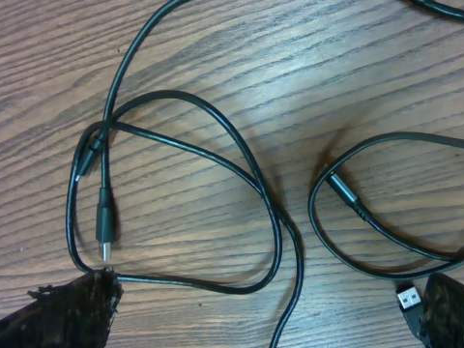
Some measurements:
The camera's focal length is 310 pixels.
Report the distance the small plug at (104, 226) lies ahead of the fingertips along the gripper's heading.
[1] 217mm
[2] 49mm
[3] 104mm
3
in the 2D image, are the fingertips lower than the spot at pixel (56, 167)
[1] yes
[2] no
1
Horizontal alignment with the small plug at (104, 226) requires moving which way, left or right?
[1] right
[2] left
2
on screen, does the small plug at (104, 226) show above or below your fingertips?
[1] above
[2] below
1
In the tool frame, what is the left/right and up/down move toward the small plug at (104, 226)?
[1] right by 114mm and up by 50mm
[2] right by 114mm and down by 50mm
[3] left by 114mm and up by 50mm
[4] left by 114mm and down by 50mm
4
